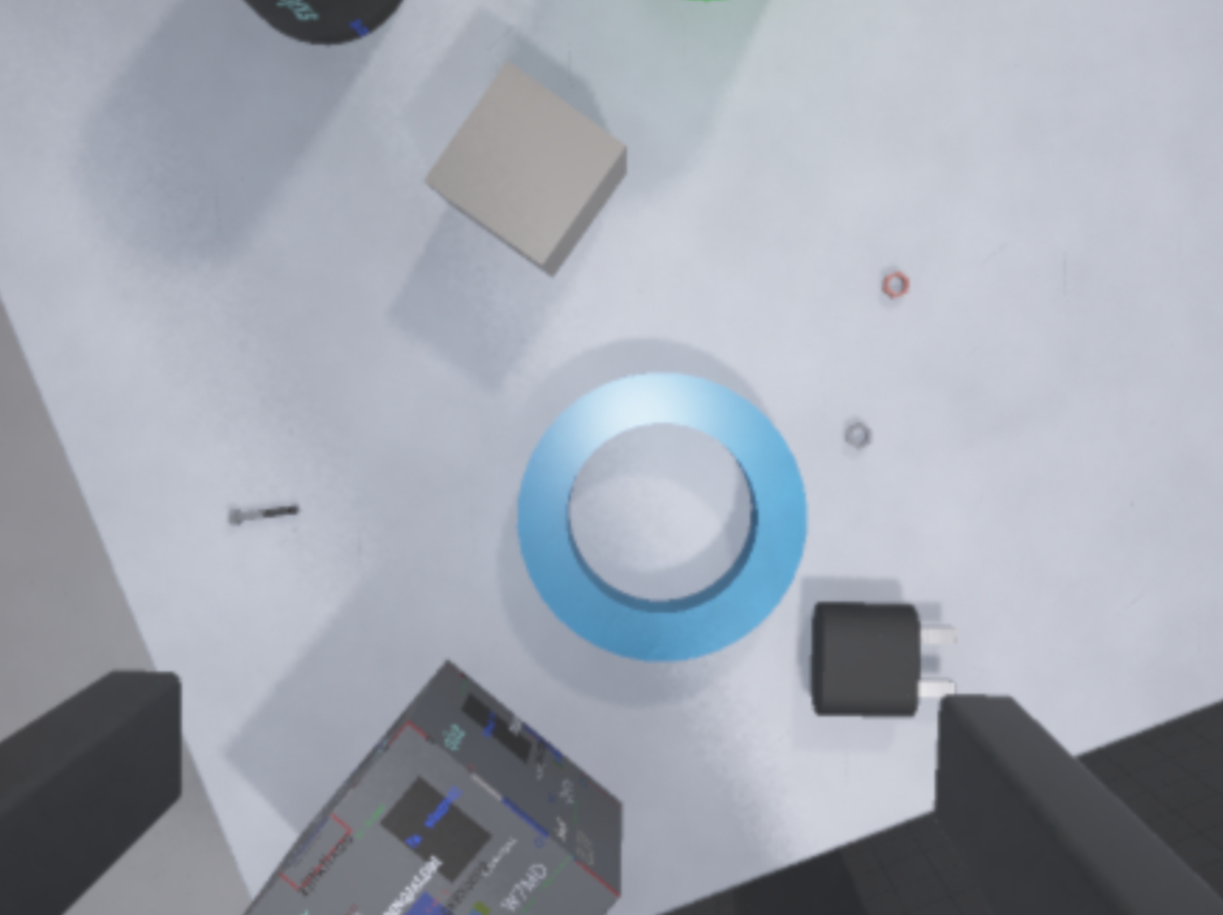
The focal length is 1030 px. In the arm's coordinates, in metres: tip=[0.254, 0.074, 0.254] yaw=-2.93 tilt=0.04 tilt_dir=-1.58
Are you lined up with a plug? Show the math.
Plug: pixel (871, 658)
Where the gripper would land: (605, 495)
Gap right in the picture: about 0.108 m
Gap up in the picture: about -0.059 m
Picture right, in the arm's axes = (cos(yaw), sin(yaw)) = (cos(-2.93), sin(-2.93)) = (-0.978, -0.210)
Picture up, in the arm's axes = (-sin(yaw), cos(yaw)) = (0.210, -0.978)
Move = gap right * picture right + gap up * picture up = 0.108 * (-0.978, -0.210) + (-0.059) * (0.210, -0.978) = (-0.118, 0.035) m
Target = tip + move = (0.254, 0.074) + (-0.118, 0.035) = (0.136, 0.109) m
Length of the move = sqrt((-0.118)^2 + 0.035^2) = 0.123 m
Lined up (within 0.02 m)? 0.123 >= 0.02, so no
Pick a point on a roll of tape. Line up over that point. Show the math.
Roll of tape: pixel (664, 616)
Where the gripper would land: (605, 495)
Gap right in the picture: about 0.025 m
Gap up in the picture: about -0.044 m
Picture right, in the arm's axes = (cos(yaw), sin(yaw)) = (cos(-2.93), sin(-2.93)) = (-0.978, -0.210)
Picture up, in the arm's axes = (-sin(yaw), cos(yaw)) = (0.210, -0.978)
Move = gap right * picture right + gap up * picture up = 0.025 * (-0.978, -0.210) + (-0.044) * (0.210, -0.978) = (-0.034, 0.038) m
Target = tip + move = (0.254, 0.074) + (-0.034, 0.038) = (0.220, 0.112) m
Length of the move = sqrt((-0.034)^2 + 0.038^2) = 0.051 m
Lined up before the move (within 0.02 m)? 0.051 >= 0.02, so no
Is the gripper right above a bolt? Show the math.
Bolt: pixel (261, 513)
Where the gripper would land: (605, 495)
Gap right in the picture: about -0.142 m
Gap up in the picture: about -0.010 m
Picture right, in the arm's axes = (cos(yaw), sin(yaw)) = (cos(-2.93), sin(-2.93)) = (-0.978, -0.210)
Picture up, in the arm's axes = (-sin(yaw), cos(yaw)) = (0.210, -0.978)
Move = gap right * picture right + gap up * picture up = -0.142 * (-0.978, -0.210) + (-0.010) * (0.210, -0.978) = (0.137, 0.040) m
Target = tip + move = (0.254, 0.074) + (0.137, 0.040) = (0.391, 0.114) m
Length of the move = sqrt(0.137^2 + 0.040^2) = 0.143 m
Lined up (within 0.02 m)? 0.143 >= 0.02, so no
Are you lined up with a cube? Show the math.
Cube: pixel (530, 169)
Where the gripper would land: (605, 495)
Gap right in the picture: about -0.028 m
Gap up in the picture: about 0.125 m
Picture right, in the arm's axes = (cos(yaw), sin(yaw)) = (cos(-2.93), sin(-2.93)) = (-0.978, -0.210)
Picture up, in the arm's axes = (-sin(yaw), cos(yaw)) = (0.210, -0.978)
Move = gap right * picture right + gap up * picture up = -0.028 * (-0.978, -0.210) + 0.125 * (0.210, -0.978) = (0.054, -0.116) m
Target = tip + move = (0.254, 0.074) + (0.054, -0.116) = (0.308, -0.042) m
Length of the move = sqrt(0.054^2 + (-0.116)^2) = 0.128 m
Lined up (within 0.02 m)? 0.128 >= 0.02, so no
